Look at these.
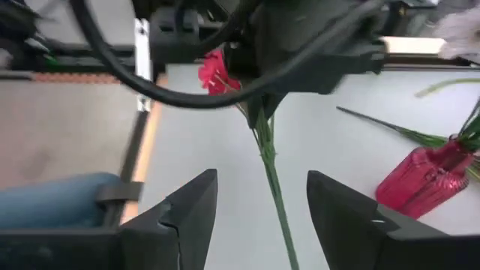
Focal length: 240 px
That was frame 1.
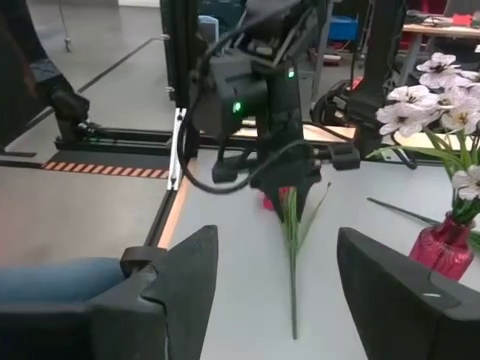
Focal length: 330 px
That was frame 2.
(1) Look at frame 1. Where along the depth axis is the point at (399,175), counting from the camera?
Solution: Depth: 11.3 inches.
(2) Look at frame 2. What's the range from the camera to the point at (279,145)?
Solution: I'd say 14.1 inches.
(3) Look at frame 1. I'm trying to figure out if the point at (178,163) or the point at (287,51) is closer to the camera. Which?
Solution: The point at (287,51).
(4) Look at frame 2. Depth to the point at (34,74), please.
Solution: I'd estimate 22.8 inches.
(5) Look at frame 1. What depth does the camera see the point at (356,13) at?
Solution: 4.4 inches from the camera.
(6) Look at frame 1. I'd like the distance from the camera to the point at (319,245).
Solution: About 11.3 inches from the camera.
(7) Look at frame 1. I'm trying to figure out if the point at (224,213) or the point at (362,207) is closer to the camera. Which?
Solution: Closer: the point at (362,207)
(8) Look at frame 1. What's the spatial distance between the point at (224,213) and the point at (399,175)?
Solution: About 8.5 inches.
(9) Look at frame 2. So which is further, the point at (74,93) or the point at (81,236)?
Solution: The more distant is the point at (81,236).
